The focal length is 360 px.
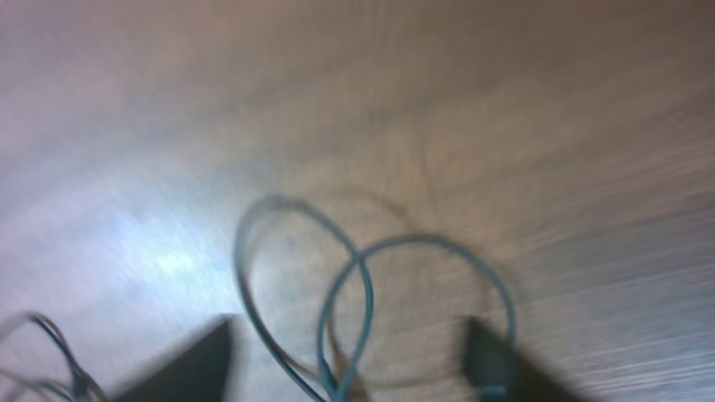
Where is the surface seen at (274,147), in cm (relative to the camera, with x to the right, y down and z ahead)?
(-5.4, -3.6, 24.7)

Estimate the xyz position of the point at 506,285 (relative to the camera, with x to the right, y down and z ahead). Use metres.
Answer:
(0.090, 0.050, 0.212)

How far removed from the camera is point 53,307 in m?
0.279

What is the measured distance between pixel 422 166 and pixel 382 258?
0.063m

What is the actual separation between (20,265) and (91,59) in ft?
0.570

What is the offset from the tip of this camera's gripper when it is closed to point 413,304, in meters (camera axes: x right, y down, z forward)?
(0.037, 0.029, 0.128)

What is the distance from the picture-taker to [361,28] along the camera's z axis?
239 millimetres

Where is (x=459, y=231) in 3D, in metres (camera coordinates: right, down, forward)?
(0.064, 0.019, 0.219)

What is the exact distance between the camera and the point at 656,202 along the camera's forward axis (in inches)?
7.81

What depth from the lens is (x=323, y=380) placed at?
0.231 metres

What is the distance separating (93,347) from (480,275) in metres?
0.284

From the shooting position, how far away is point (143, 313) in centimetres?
26.2

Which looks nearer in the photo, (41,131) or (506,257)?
(506,257)

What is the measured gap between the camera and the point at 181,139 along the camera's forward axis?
0.862ft

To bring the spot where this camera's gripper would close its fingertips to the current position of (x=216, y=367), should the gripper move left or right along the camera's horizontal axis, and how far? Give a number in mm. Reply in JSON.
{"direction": "left", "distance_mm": 27}

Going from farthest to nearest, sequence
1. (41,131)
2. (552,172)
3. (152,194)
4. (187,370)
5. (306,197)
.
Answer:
1. (41,131)
2. (152,194)
3. (306,197)
4. (552,172)
5. (187,370)

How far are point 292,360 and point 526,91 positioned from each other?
224 mm

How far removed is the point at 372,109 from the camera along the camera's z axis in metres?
0.234

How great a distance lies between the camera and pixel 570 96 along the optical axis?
0.690ft

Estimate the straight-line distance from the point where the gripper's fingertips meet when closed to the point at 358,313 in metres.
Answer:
0.140

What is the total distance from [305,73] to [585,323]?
0.230m

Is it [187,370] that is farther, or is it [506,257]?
[506,257]

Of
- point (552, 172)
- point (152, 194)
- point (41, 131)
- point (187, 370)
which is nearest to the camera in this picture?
point (187, 370)

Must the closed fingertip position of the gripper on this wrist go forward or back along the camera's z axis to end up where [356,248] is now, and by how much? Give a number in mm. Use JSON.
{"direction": "forward", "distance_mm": 137}

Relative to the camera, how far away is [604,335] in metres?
0.200

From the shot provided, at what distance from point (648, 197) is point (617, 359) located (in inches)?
3.60

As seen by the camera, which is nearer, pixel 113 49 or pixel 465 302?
pixel 465 302
